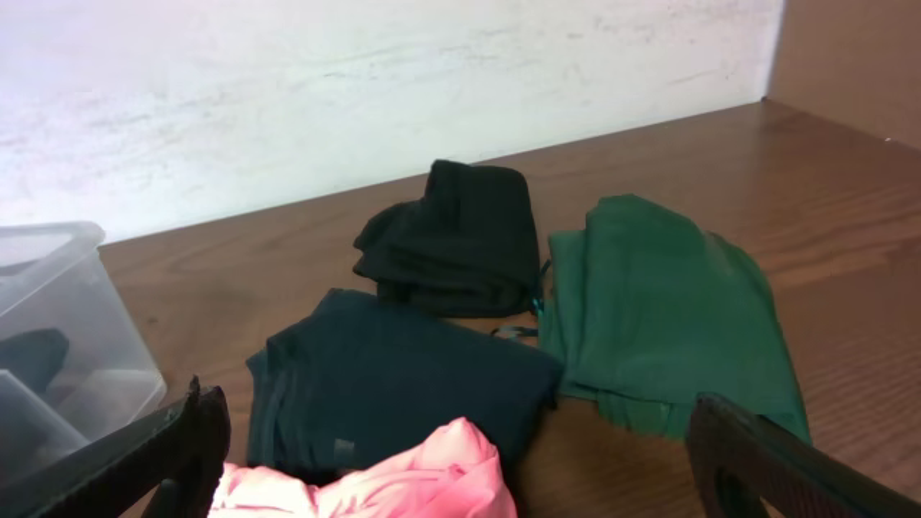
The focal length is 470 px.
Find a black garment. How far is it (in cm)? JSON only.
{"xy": [449, 243], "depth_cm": 35.7}
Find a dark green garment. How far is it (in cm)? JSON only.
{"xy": [659, 328], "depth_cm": 26.2}
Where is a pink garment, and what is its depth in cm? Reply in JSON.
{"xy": [436, 481], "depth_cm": 20.6}
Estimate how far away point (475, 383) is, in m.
0.272
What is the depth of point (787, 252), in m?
0.373
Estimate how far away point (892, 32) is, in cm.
47.6
